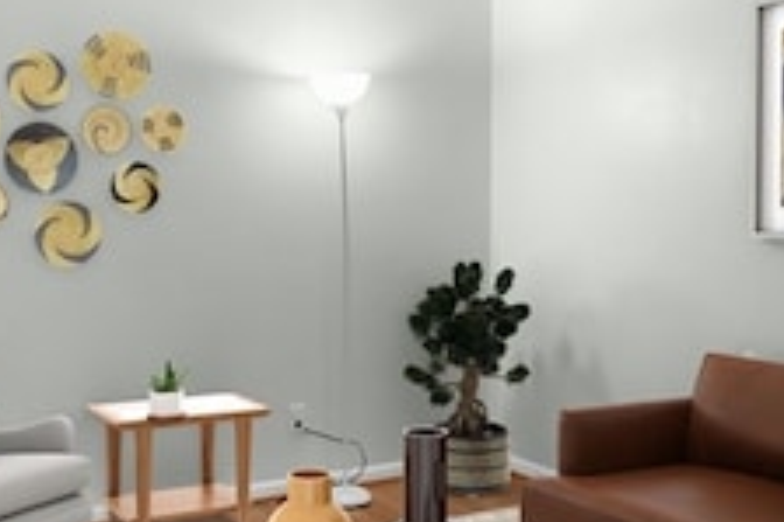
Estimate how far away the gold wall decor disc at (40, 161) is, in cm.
452.0
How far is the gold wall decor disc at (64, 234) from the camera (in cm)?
459.0
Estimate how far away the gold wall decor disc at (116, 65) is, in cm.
467.2
